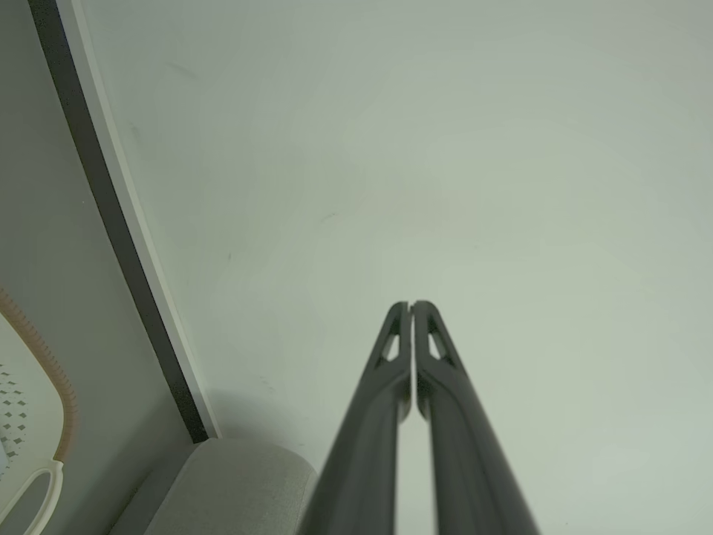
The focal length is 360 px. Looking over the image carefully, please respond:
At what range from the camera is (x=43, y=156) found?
1.786 ft

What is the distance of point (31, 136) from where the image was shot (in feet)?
1.727

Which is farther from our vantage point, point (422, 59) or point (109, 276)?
point (109, 276)

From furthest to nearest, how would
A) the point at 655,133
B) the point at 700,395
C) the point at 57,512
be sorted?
the point at 700,395, the point at 57,512, the point at 655,133

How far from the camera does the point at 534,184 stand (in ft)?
1.718

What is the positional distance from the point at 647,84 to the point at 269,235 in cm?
59.4

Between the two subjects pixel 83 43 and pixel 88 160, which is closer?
pixel 83 43

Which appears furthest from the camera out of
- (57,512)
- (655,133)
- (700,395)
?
(700,395)

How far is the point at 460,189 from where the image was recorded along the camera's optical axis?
54.3cm

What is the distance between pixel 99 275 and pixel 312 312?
35.0 cm

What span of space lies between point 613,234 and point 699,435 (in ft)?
1.892

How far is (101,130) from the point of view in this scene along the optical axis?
569 millimetres

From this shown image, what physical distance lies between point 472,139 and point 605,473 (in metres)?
0.861

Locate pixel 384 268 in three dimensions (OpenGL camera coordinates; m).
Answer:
(0.048, -0.002, -0.621)

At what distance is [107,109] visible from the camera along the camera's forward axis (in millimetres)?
560

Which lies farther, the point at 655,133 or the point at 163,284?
the point at 163,284

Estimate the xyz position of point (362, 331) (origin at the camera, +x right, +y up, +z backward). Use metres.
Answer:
(0.012, -0.121, -0.686)

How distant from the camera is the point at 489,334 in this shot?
2.139 feet

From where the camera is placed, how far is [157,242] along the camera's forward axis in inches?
25.84

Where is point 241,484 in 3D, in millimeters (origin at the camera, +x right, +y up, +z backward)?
(-199, -376, -630)

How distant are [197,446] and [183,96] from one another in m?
0.616

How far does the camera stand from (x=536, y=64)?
456 millimetres

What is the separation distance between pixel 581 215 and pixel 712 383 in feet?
1.596
